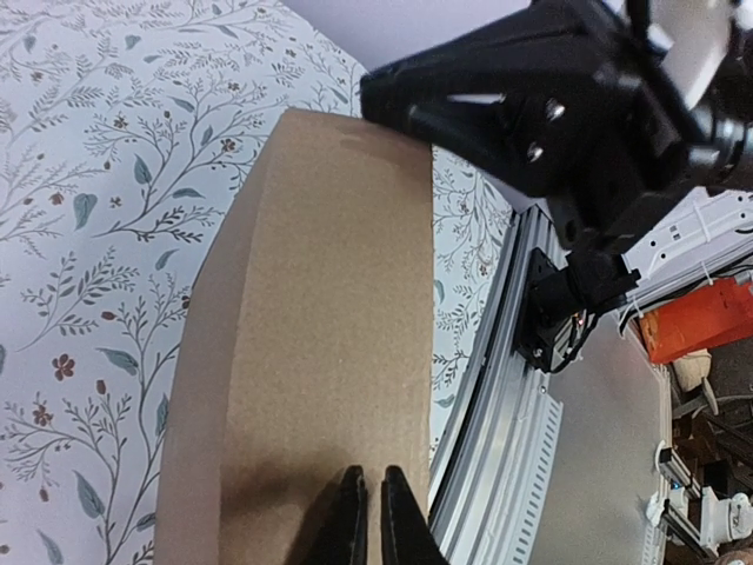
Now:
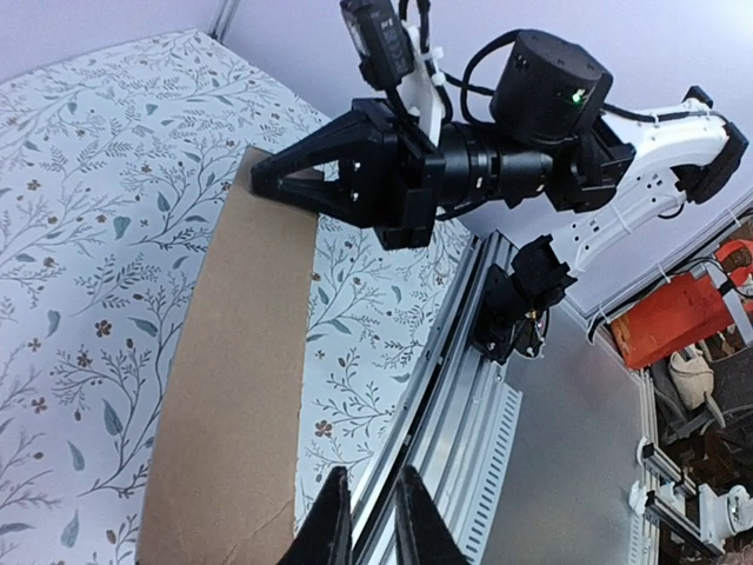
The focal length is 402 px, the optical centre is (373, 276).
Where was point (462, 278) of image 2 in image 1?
[503, 264]
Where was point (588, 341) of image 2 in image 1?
[619, 335]
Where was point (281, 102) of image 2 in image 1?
[297, 37]
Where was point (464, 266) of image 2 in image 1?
[505, 249]
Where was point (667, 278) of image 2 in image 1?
[710, 280]
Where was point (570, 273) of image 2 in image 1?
[638, 282]
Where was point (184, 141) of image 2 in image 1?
[173, 84]
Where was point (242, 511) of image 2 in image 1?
out of view
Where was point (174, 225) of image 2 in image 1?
[157, 204]
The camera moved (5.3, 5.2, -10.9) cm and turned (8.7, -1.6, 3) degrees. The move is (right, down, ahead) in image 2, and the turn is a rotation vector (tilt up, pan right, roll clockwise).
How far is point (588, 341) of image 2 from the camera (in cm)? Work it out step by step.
In image 1: (619, 335)
Lens distortion: too large to triangulate
Estimated depth: about 73.1 cm
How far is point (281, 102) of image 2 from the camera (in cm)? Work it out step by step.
In image 1: (297, 37)
Lens distortion: too large to triangulate
Estimated depth: about 65.4 cm
